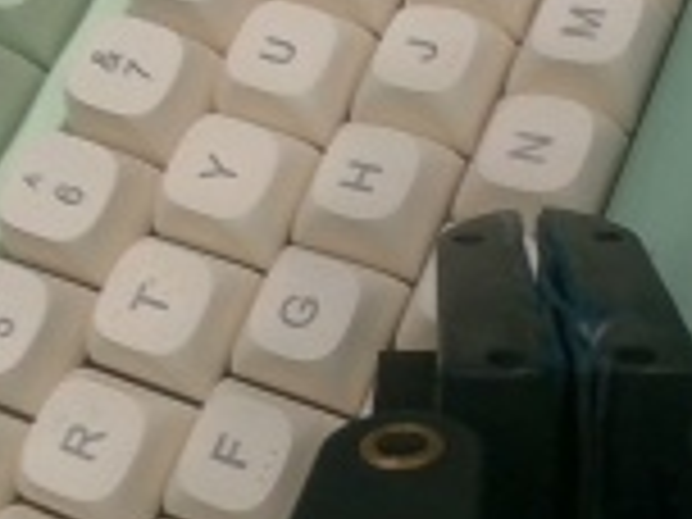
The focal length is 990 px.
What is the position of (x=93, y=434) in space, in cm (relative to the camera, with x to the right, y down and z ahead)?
(-3.0, 2.1, 12.1)

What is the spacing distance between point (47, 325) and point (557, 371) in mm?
71

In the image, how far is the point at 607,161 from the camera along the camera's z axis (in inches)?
4.74

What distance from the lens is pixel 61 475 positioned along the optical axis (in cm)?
12.0

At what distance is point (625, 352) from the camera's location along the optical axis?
0.265ft

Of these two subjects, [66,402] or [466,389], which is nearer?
[466,389]

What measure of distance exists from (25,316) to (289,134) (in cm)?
4.1

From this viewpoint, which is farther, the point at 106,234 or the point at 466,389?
the point at 106,234

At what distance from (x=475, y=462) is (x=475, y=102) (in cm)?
6.6

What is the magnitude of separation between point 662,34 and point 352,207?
0.151 feet

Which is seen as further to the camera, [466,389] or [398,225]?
[398,225]

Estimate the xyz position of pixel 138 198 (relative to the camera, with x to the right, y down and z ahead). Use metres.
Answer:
(-0.026, -0.008, 0.135)

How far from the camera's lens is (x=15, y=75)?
0.489 ft

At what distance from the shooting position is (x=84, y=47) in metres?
0.143

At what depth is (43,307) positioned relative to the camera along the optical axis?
0.128 meters

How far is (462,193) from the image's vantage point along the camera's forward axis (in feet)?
0.408

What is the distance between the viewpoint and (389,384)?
0.309 ft

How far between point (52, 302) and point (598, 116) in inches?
2.81

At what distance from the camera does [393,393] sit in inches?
3.69

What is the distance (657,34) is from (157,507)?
0.086m

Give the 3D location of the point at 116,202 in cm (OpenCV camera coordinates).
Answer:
(-2.9, -0.7, 13.4)
